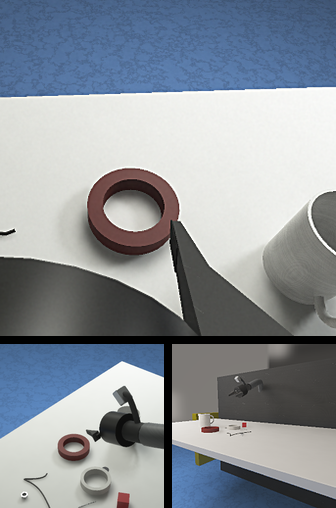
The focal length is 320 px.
Question: Tell me the distance between the camera and the mug @ 323,268. Use feet.
Answer: Somewhere near 1.0 feet.

Question: Would you say the spot at pixel 235,22 is behind the spot at pixel 62,42, depth-wise, from the camera's view?
Answer: Yes.

Question: Estimate the camera's range to the spot at pixel 334,64. Use feet.
Answer: 7.5 feet from the camera.

Question: How far is the spot at pixel 8,2 from the spot at pixel 334,64? Use feet.
Answer: Around 7.5 feet, point to point.

Question: depth check: the spot at pixel 263,21 vs the spot at pixel 152,86, which is farther
Answer: That's the spot at pixel 263,21.

Question: what is distance of the spot at pixel 8,2 to the camera
Use feet.
Answer: About 7.2 feet.

Question: What's the z-distance of the spot at pixel 152,26 from the camera? Use feet.
Answer: I'd say 7.5 feet.

Question: In the actual world, the mug @ 323,268 is how far from the spot at pixel 235,22? Use feet.
Answer: Straight line: 8.2 feet.

